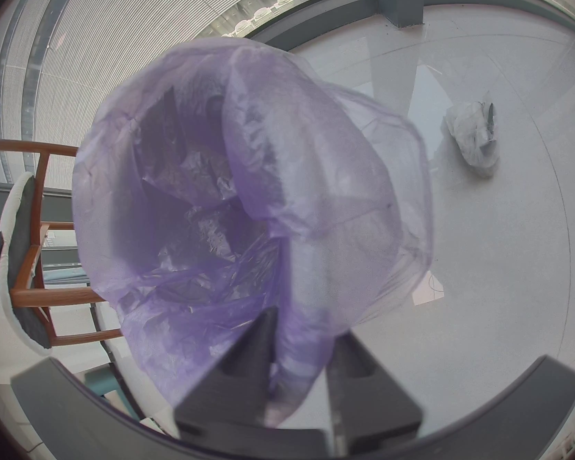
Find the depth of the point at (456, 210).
It's about 18.8 cm away.

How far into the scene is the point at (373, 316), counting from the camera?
It's roughly 24.4 cm from the lens.

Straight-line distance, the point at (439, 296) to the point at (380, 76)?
roughly 37.3 cm

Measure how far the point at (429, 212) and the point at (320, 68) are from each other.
Approximately 33.3 cm.

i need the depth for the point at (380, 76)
I'd estimate 22.2 cm.

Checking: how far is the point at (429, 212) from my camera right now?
About 20.7 cm from the camera.

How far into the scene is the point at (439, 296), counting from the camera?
The camera is 20.0 cm from the point at (439, 296).

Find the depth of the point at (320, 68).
27.1 cm or so.

